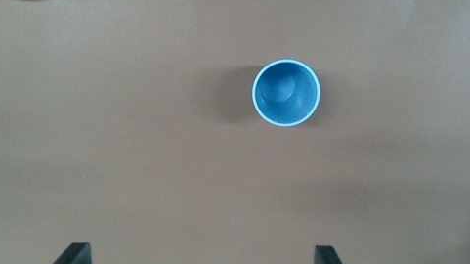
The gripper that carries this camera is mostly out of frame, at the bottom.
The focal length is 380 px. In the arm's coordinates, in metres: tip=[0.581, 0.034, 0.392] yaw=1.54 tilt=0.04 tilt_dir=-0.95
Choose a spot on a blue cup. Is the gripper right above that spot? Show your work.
Blue cup: at (285, 88)
Where the gripper would land: (230, 119)
Offset right in the image ≈ 0.079 m
Offset up in the image ≈ 0.044 m
Image right, in the arm's axes = (cos(yaw), sin(yaw)) = (cos(1.54), sin(1.54)) = (0.031, 1.000)
Image up, in the arm's axes = (-sin(yaw), cos(yaw)) = (-1.000, 0.031)
Move = offset right × image right + offset up × image up = 0.079 × (0.031, 1.000) + 0.044 × (-1.000, 0.031) = (-0.042, 0.080) m
New position = tip + move = (0.581, 0.034) + (-0.042, 0.080) = (0.539, 0.114) m
Length of the move = √((-0.042)² + 0.080²) = 0.090 m
Lined up (within 0.02 m)? 0.090 ≥ 0.02, so no
